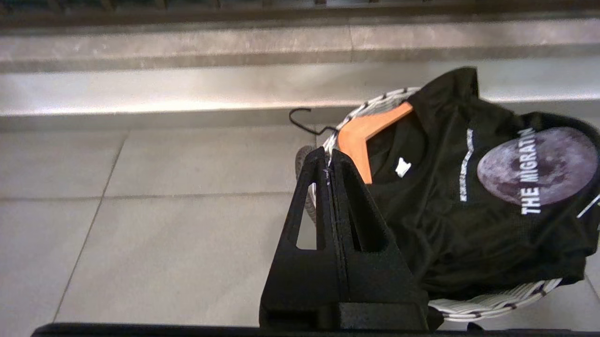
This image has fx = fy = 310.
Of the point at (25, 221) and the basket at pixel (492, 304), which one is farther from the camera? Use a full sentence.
Between the basket at pixel (492, 304) and the point at (25, 221), the one lying at greater depth is the point at (25, 221).

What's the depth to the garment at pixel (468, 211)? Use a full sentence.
In this image, the depth of the garment at pixel (468, 211) is roughly 16.2 inches.

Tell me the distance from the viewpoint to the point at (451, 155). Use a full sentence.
Relative to the camera, the point at (451, 155) sits at a depth of 18.2 inches.

